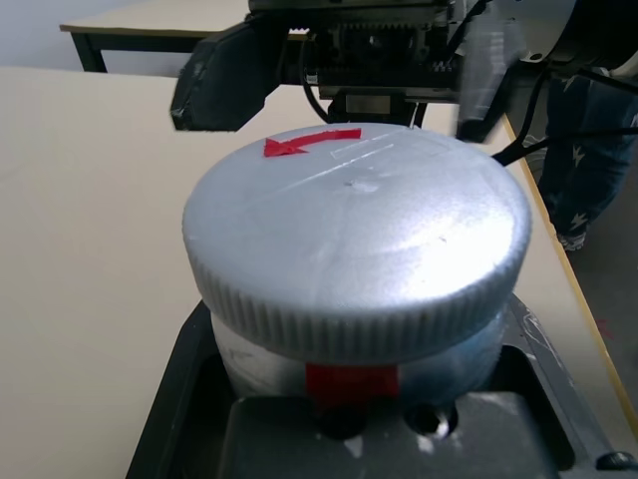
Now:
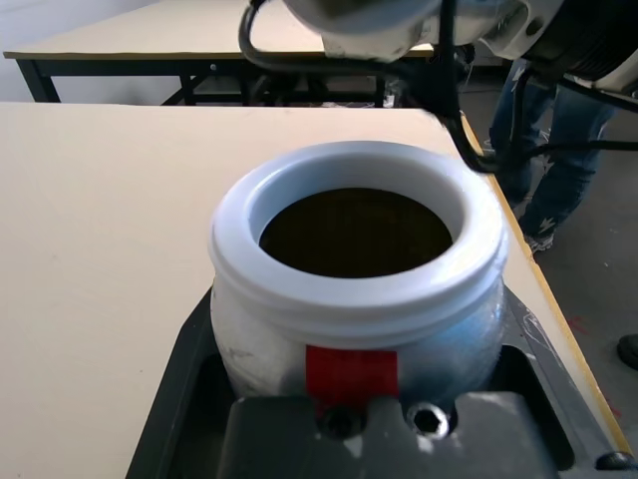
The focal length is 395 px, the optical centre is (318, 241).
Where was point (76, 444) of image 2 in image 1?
[136, 367]
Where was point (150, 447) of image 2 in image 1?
on the gripper
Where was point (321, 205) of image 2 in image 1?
moved
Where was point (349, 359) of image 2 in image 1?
moved
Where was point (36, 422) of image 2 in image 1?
[103, 347]
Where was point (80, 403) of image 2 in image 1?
[138, 336]
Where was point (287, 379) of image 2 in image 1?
on the gripper
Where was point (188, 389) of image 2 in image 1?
on the gripper
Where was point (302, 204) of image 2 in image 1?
moved
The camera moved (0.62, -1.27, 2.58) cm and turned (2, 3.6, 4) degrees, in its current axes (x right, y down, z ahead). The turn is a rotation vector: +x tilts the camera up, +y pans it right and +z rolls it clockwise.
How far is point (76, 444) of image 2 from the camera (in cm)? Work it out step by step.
In image 1: (136, 367)
Lens distortion: small
With the camera's turn undone = (136, 367) rotated by (-2, -3.6, -4) degrees = (113, 401)
Parallax in y = 401 - 444 = -43 px
Pixels from centre = 401 - 241 = 160 px
Depth = (focal length × move down - pixels from centre × move ahead) / parallax = (395 × (-1.27) - 160 × 2.58) / (-43) = (-501.65 - 412.8) / (-43) = -914.45 / (-43) = 21.3 cm
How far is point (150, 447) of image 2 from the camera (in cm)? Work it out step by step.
In image 1: it moves with the camera, so can't triangulate
Estimated depth ≈ 6.6 cm
